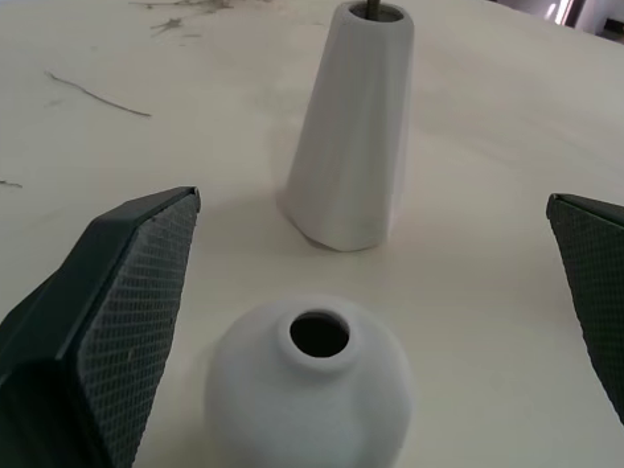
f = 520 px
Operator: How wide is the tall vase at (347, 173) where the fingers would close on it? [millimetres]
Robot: 55 mm
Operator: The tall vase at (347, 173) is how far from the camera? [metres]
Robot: 0.287 m
